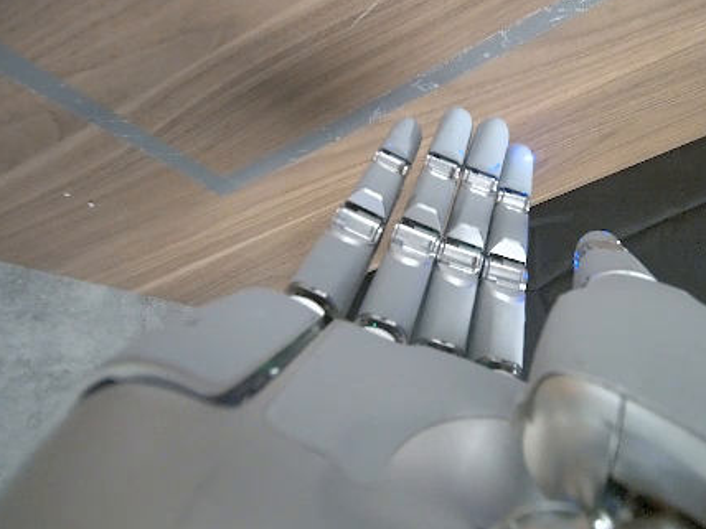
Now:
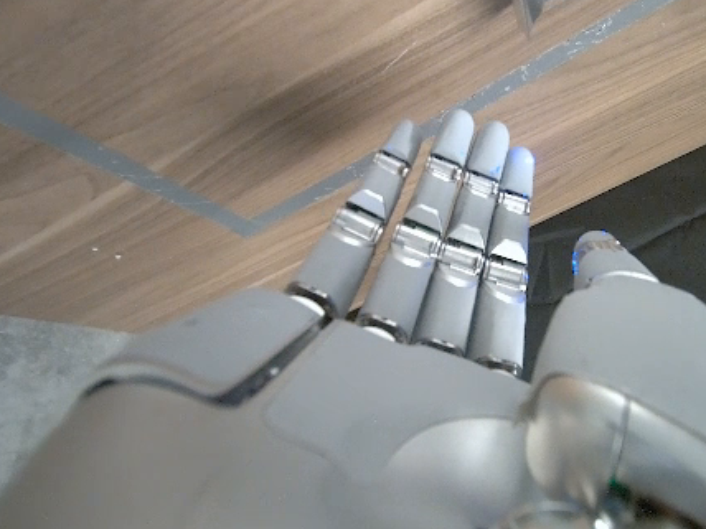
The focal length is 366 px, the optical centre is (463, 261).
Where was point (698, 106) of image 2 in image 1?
[695, 92]
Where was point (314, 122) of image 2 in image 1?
[283, 76]
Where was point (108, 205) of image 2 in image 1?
[76, 148]
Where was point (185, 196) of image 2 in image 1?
[155, 146]
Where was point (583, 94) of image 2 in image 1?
[568, 69]
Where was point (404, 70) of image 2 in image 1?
[375, 25]
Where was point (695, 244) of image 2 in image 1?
[685, 237]
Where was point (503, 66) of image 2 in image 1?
[481, 30]
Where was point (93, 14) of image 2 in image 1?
out of view
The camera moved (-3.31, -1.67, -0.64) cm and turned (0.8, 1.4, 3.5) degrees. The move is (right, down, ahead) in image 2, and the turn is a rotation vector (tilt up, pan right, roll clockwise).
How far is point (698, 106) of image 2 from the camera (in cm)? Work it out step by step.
In image 1: (695, 92)
Lens distortion: small, but non-square pixels can throw off triangulation
Depth ≈ 40.6 cm
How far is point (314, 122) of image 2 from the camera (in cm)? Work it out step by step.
In image 1: (283, 76)
Lens distortion: small, but non-square pixels can throw off triangulation
Depth ≈ 26.4 cm
